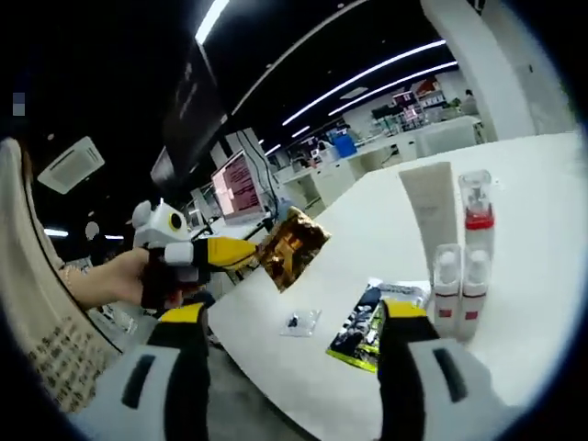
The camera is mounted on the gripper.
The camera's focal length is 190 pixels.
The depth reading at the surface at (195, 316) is 8.5 centimetres.
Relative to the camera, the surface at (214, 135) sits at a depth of 49.1 centimetres.
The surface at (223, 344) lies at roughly 32.6 centimetres from the camera.
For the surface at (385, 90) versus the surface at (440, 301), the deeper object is the surface at (385, 90).
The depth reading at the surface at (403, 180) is 17.6 centimetres.
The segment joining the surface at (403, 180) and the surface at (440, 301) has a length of 13.2 centimetres.
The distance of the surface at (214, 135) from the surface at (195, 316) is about 53.2 centimetres.
